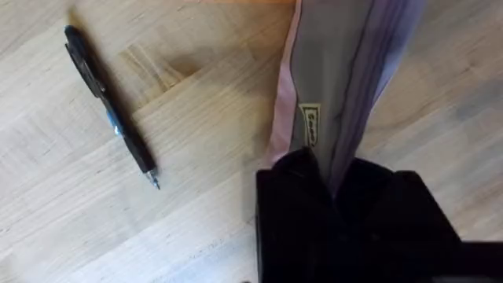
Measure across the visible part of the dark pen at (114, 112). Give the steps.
Real size ~ 14.7 cm
Edges: (66, 27), (157, 188)
Size in the image = sqrt((157 - 66)**2 + (188 - 27)**2) = 185 px
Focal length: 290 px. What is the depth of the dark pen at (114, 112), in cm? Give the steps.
Distance = focal length * real size / size in the image = 290 * 14.7 / 185 = 23.0 cm
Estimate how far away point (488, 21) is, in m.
0.242
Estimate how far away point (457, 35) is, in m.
0.243
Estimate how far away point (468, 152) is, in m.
0.261
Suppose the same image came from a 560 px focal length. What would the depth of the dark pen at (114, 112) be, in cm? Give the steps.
Distance = focal length * real size / size in the image = 560 * 14.7 / 185 = 44.5 cm
